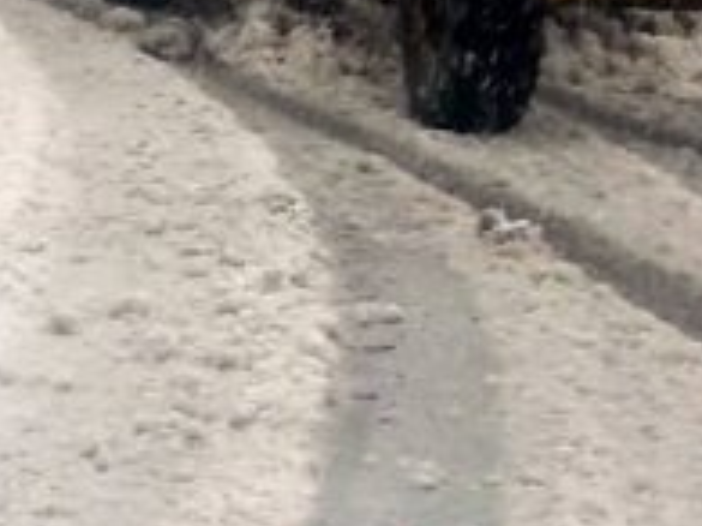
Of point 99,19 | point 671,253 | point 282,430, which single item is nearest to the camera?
point 282,430

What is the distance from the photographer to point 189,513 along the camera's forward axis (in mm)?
4462

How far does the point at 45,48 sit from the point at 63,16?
1.10m

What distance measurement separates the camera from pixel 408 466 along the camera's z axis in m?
4.80

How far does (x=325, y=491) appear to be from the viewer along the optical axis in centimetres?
463

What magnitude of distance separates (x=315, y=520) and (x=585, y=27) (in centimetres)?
562

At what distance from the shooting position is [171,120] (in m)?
8.08

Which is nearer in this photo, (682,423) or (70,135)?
(682,423)

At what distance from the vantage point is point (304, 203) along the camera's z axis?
6.97m

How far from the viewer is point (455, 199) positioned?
7.22m

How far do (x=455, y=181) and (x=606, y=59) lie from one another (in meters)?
2.36

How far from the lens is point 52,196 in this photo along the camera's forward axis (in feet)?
22.2

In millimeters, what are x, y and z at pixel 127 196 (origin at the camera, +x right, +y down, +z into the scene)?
(-747, -223, 6877)

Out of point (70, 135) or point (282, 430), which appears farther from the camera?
point (70, 135)

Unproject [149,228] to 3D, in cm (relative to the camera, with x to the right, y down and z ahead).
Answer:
(-64, -11, 649)

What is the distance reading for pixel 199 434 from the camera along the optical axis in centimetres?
489

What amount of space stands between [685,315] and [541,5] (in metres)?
2.33

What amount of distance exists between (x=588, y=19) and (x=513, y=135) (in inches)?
69.3

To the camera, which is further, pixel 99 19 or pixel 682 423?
pixel 99 19

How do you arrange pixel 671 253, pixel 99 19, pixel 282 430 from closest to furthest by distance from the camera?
pixel 282 430 < pixel 671 253 < pixel 99 19

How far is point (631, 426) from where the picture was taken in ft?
16.7

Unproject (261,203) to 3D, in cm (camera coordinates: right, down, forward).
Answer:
(-30, -20, 689)

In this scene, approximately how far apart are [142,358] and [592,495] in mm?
1322
